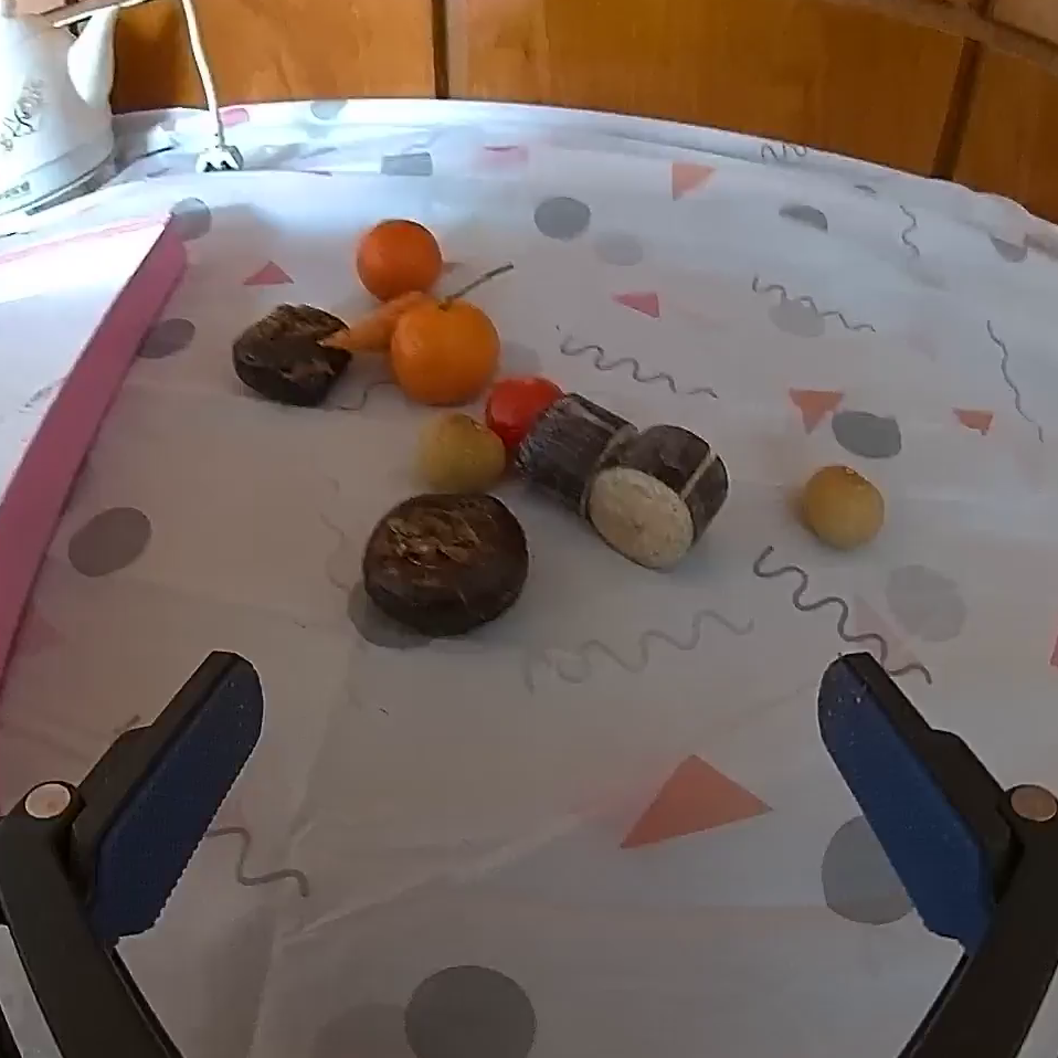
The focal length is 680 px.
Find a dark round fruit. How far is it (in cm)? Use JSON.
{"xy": [445, 563], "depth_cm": 17.3}
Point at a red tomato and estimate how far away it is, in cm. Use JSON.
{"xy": [519, 399], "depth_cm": 22.5}
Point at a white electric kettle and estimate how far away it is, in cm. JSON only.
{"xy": [29, 99], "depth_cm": 35.2}
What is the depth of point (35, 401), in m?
0.237
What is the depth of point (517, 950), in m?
0.117
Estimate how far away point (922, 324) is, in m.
0.303
